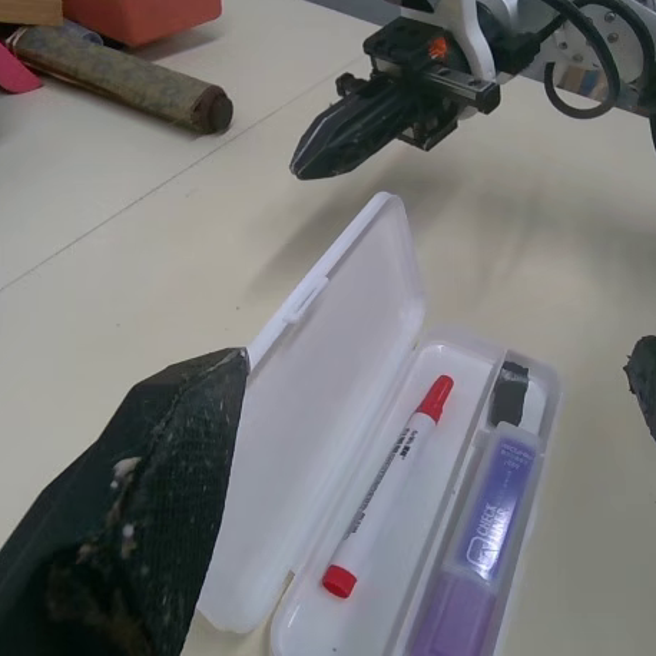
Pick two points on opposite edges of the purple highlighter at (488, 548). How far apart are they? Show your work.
Actual span ≈ 2.7 cm
Edges: (451, 537), (510, 555)
Span in pixels = √((510 - 451)² + (555 - 537)²) = 62 px
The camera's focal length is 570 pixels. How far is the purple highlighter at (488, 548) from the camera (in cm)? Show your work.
Depth = focal length × actual span / span in pixels = 570 × 2.7 / 62 = 24.8 cm
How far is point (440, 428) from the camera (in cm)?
29.8
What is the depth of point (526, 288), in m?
0.389
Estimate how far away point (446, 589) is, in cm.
23.4
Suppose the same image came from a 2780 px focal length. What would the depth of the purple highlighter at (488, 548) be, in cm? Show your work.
Depth = focal length × actual span / span in pixels = 2780 × 2.7 / 62 = 121.1 cm
